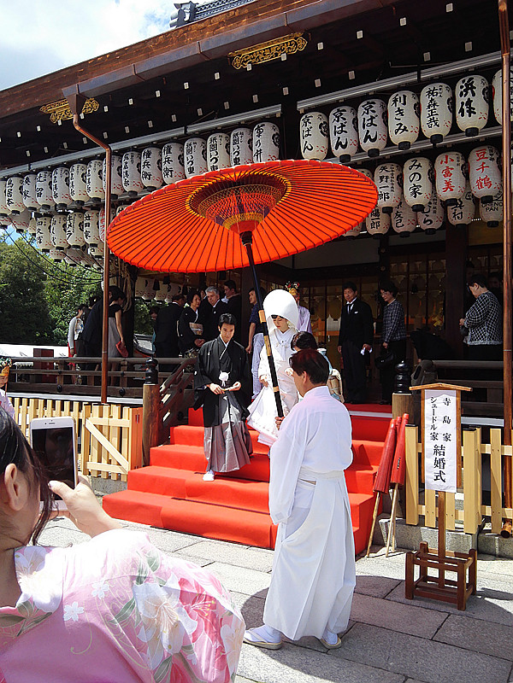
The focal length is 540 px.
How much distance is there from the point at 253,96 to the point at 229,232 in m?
4.22

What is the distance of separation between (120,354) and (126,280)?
236 centimetres

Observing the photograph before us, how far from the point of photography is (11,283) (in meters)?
33.0

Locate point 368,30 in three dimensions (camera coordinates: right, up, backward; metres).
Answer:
(1.41, 3.90, -6.80)

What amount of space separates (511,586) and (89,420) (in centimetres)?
578

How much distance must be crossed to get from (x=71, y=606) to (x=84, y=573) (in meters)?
0.07

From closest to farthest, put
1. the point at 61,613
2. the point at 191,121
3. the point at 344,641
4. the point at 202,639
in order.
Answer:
the point at 61,613 → the point at 202,639 → the point at 344,641 → the point at 191,121

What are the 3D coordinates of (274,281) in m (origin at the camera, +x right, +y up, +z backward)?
(0.36, 1.25, -11.28)

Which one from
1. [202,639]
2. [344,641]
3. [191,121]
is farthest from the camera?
[191,121]

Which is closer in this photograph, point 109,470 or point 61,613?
point 61,613

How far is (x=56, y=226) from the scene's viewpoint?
11.3 meters

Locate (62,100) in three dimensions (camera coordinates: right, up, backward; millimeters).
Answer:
(-3332, 4155, -9344)

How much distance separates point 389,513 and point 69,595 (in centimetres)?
503

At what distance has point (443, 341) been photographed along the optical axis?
26.4 ft

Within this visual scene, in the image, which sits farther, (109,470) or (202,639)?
(109,470)

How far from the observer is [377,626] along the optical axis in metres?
3.79

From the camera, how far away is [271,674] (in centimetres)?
317

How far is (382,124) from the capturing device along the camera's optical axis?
732cm

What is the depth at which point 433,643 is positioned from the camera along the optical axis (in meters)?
3.54

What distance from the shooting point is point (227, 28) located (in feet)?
24.2

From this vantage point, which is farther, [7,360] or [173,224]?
[7,360]

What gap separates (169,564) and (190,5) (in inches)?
569

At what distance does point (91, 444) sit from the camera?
314 inches
